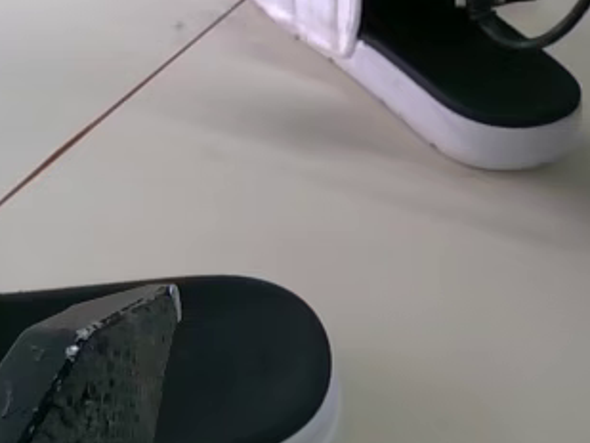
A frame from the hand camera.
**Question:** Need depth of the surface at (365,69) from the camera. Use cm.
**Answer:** 36.3 cm

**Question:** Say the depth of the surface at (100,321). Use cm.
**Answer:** 7.9 cm

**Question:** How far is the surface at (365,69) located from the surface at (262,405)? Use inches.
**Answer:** 8.3 in

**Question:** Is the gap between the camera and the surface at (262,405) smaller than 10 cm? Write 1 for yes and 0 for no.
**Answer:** 0

